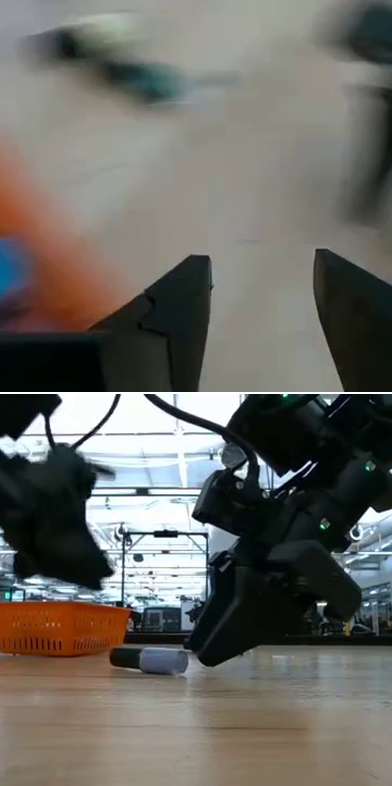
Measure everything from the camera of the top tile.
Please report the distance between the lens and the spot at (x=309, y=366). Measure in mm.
167 mm
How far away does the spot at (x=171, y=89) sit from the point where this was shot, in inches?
9.2 in
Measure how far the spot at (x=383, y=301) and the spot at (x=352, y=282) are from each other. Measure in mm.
10 mm
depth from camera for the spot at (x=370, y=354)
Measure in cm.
6.8 cm
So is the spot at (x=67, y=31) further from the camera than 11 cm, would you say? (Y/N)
Y
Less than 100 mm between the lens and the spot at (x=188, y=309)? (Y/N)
Y
